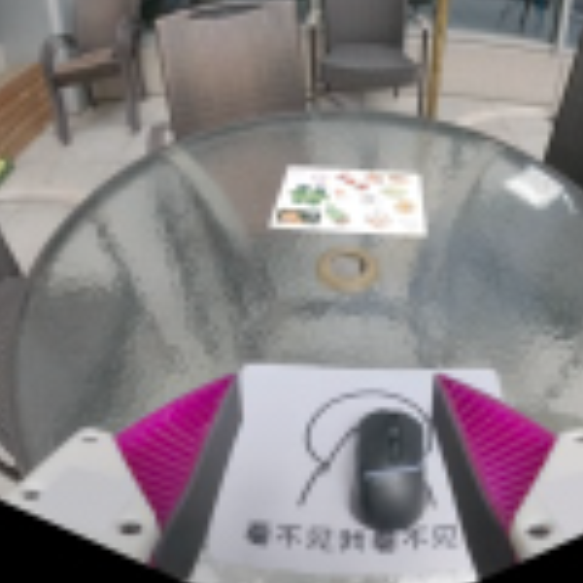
The range offset of the spot at <143, 206> beyond the spot at <497, 488> is 22.0 inches.
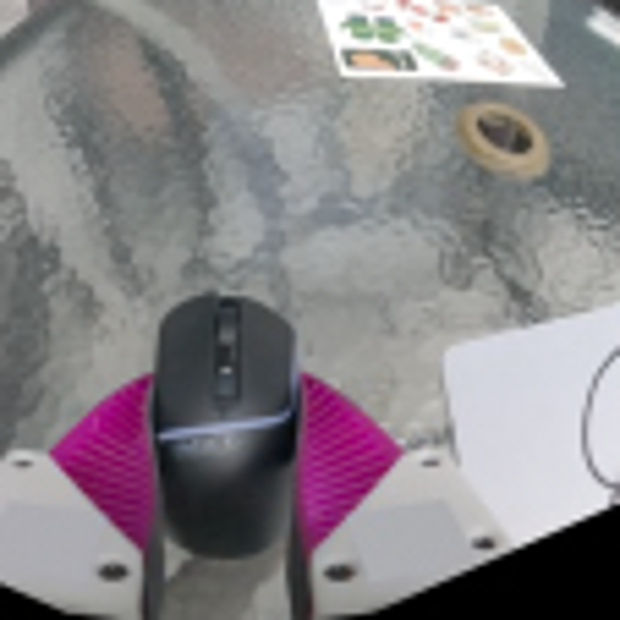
The range offset of the spot at <480, 172> beyond the spot at <403, 392> is 2.8 inches.
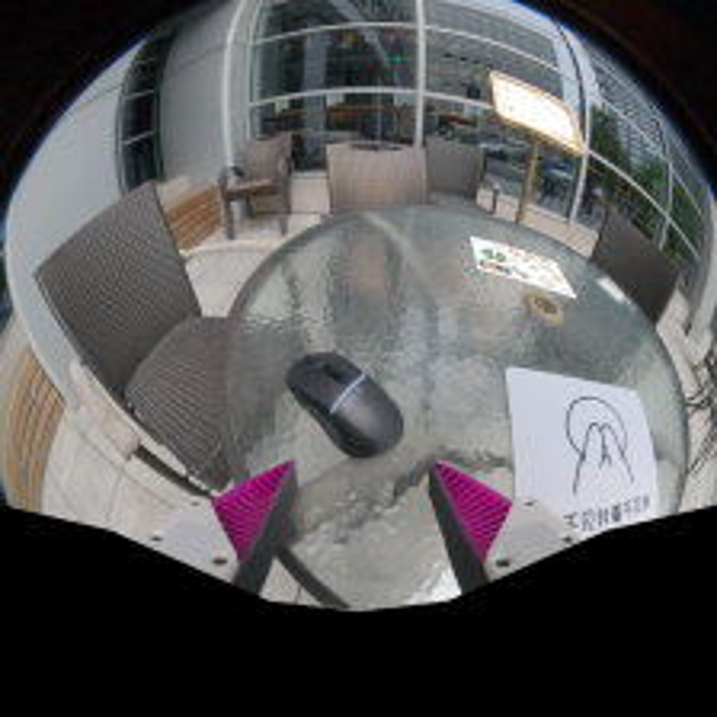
The range offset of the spot at <308, 123> beyond the spot at <312, 526> is 78.0 inches.
